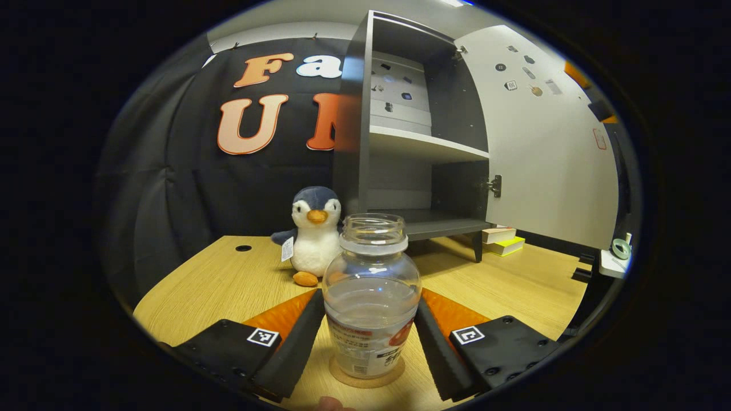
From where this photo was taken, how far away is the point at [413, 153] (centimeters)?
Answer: The point at [413, 153] sits 42.8cm from the camera.
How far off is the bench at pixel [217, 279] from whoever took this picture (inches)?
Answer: Relative to the camera, the bench at pixel [217, 279] sits at a depth of 10.9in.
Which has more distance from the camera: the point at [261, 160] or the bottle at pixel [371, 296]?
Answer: Seen from the camera, of the bottle at pixel [371, 296] and the point at [261, 160] the further one is the point at [261, 160].
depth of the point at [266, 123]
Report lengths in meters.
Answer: The point at [266, 123] appears at a camera distance of 0.558m.
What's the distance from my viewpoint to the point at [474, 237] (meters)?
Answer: Along the camera's viewing axis, the point at [474, 237] is 0.413m out.
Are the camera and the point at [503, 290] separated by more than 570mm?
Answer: No
